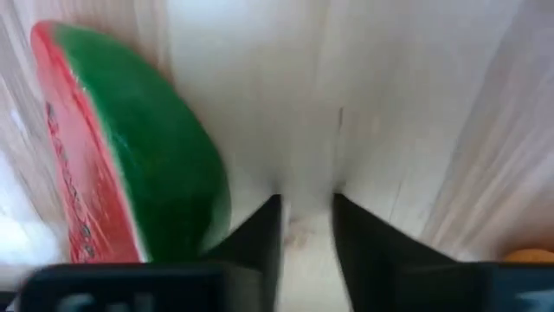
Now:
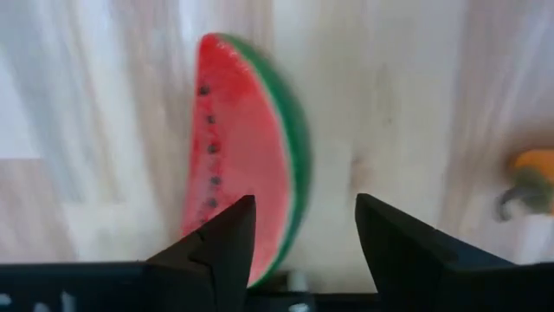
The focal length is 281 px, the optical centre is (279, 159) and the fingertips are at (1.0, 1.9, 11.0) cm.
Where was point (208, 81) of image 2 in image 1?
[54, 108]
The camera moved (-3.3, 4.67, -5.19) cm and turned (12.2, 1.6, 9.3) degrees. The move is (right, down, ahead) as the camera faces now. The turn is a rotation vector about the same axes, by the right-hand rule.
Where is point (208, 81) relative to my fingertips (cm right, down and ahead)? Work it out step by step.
Match in image 1: (54, 108)
Lens distortion: small
Without the rotation = (54, 108) rotated by (-12.2, -1.6, -9.3) degrees = (41, 206)
Parallax in x = 41 − 208 = -167 px
Pixels from centre = 41 − 279 = -238 px
Depth = (focal length × move right − pixels from centre × move ahead) / parallax = (281 × (-3.3) − (-238) × (-5.19)) / (-167) = (-927.3 − 1235.22) / (-167) = -2162.52 / (-167) = 12.9 cm
Right of the camera = (x − centre x) × depth / focal length = (208 − 279) × 12.9 / 281 = -3.3 cm
Down from the camera = (y − centre y) × depth / focal length = (81 − 159) × 12.9 / 281 = -3.6 cm
Offset = (right, down, depth) − fingertips = (-3.3, -3.6, 12.9) − (1.0, 1.9, 11.0) = (-4.3, -5.5, 1.9) cm
Would closing now pinch that exact spot? no
